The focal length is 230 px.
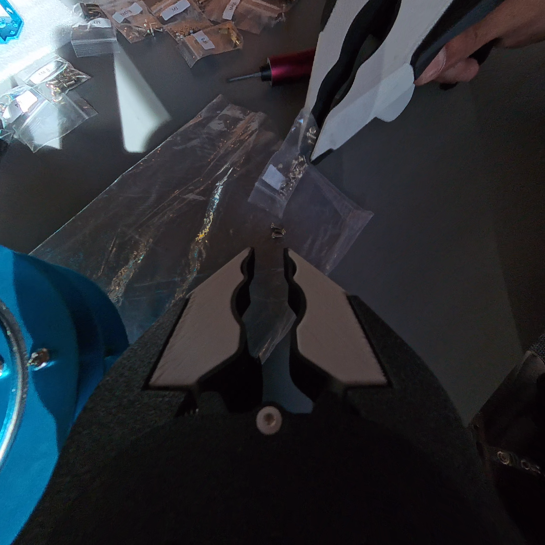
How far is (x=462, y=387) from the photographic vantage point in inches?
5.50

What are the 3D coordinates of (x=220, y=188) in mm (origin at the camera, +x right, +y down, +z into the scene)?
(-41, -66, 178)

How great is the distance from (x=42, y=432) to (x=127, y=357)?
3.5 cm

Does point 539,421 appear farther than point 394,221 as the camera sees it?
Yes

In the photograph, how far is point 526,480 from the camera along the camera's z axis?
0.199m

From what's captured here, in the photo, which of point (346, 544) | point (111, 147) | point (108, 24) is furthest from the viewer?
point (108, 24)

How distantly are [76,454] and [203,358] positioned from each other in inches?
1.27

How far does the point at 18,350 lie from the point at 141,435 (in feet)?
0.202

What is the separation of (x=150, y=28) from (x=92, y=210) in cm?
19.8

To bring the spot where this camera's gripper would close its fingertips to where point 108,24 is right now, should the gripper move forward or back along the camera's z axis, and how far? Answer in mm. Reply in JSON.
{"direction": "forward", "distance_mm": 66}

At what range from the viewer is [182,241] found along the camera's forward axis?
0.166 metres

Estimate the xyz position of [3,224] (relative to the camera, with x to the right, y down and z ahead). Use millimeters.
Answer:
(-201, -36, 171)

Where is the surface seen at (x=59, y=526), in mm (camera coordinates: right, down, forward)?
(-35, 42, 38)

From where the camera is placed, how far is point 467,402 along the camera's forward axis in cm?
13.8

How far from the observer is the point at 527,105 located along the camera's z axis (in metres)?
0.197

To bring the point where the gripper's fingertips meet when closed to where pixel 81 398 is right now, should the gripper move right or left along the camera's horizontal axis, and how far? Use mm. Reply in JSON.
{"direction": "left", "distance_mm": 63}

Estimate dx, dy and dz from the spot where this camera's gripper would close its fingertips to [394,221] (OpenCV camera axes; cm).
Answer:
(9.0, -2.3, 1.7)

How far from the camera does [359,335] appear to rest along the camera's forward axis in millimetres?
77

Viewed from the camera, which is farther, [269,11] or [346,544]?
[269,11]

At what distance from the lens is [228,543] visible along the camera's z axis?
3.6 centimetres

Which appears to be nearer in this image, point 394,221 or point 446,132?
point 394,221

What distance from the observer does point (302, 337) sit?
7.7cm

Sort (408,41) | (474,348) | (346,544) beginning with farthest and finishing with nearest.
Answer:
(474,348), (408,41), (346,544)

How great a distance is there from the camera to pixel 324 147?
146mm

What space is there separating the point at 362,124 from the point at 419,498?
0.160 meters

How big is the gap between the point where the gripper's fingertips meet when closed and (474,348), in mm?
143

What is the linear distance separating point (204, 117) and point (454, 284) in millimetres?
234
